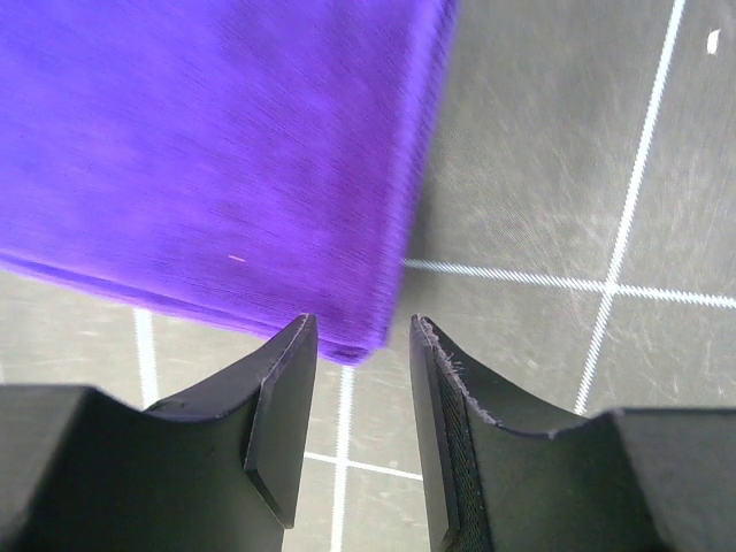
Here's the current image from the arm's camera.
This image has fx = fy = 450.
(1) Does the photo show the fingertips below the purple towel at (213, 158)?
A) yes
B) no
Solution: A)
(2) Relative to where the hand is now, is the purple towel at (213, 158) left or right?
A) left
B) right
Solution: A)
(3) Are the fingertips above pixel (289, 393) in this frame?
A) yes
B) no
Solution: A)
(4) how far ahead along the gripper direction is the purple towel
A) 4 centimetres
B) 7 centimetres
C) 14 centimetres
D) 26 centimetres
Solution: B)
